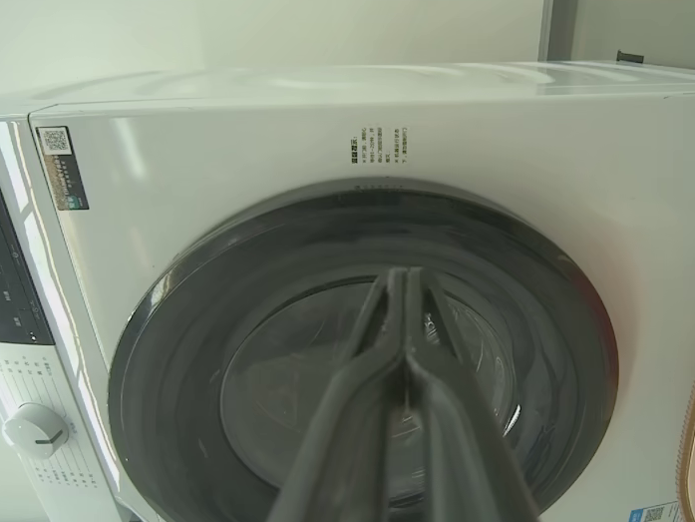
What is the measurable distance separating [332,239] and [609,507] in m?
0.489

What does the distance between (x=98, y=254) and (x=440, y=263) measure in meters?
0.293

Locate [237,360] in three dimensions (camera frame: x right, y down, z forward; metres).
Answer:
(-0.104, 0.096, 0.492)

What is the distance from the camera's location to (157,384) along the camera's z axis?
1.574ft

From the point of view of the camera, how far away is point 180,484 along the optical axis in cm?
52.3

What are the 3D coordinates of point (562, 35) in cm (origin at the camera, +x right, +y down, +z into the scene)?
(44.1, -46.7, 96.4)

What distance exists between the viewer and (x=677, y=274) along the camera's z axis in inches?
17.37

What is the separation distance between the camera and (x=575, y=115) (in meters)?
0.396

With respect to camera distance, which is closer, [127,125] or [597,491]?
[127,125]

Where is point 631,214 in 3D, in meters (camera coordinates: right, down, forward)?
(0.262, -0.044, 0.423)

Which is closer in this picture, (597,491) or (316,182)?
(316,182)

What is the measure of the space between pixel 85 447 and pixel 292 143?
42.2 centimetres

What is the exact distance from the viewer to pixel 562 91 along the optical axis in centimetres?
41.7

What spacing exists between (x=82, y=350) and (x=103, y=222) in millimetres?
139

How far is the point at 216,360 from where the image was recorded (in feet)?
1.587

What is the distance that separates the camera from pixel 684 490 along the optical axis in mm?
449

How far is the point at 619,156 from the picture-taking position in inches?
15.96

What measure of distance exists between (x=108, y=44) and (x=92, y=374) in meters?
0.696

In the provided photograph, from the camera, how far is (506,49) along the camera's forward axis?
0.942m

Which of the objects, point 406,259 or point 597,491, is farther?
point 597,491

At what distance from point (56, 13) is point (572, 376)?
1027 millimetres
